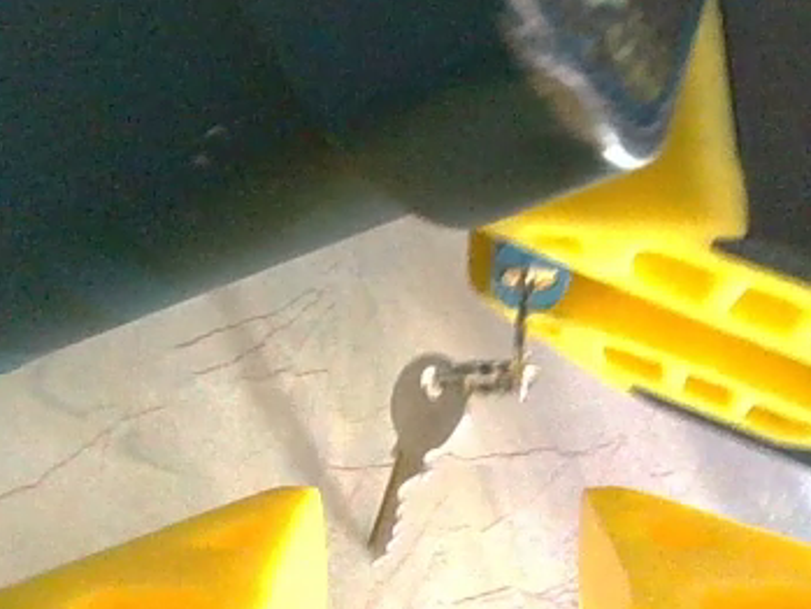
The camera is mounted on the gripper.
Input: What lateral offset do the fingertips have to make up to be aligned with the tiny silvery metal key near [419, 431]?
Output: Left by 5 mm.
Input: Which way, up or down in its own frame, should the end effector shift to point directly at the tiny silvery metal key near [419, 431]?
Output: Down.
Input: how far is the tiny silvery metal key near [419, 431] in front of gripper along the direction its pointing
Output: About 52 mm.
